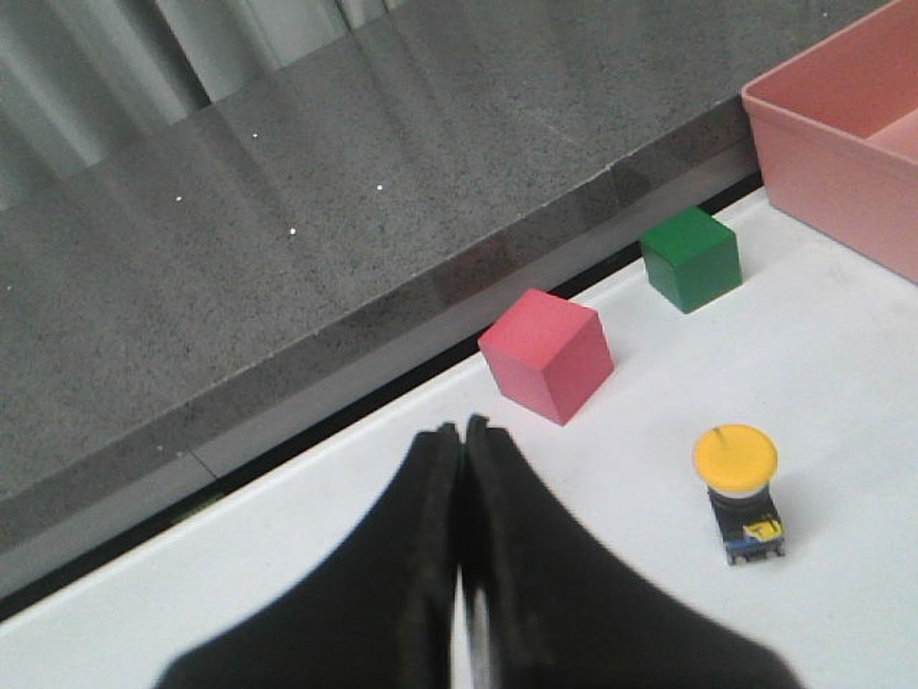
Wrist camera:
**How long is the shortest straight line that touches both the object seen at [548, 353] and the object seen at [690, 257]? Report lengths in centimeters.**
6.3

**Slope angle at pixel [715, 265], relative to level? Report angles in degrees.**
90

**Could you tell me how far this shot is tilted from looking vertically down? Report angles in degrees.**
49

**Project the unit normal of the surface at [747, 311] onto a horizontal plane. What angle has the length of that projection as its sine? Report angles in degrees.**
0

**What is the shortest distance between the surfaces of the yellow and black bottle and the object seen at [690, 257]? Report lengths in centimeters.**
16.1

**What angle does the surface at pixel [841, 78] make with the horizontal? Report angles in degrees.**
89

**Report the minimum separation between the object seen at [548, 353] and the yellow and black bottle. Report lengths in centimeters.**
11.7

